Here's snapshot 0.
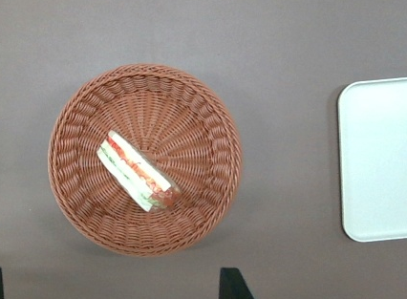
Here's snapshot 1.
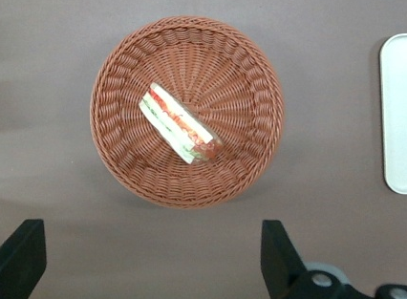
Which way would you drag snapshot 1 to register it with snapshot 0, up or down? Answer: down
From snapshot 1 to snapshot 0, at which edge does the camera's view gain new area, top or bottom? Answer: top
